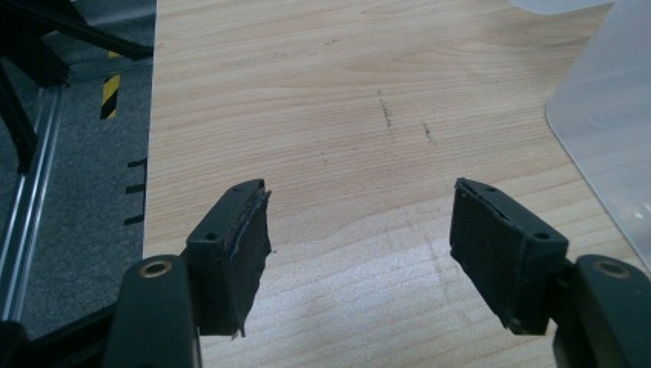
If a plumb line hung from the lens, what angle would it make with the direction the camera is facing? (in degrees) 28
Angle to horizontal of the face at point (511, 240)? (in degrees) 82
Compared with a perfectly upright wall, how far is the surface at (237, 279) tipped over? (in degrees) 2
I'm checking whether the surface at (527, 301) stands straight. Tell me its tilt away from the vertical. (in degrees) 46
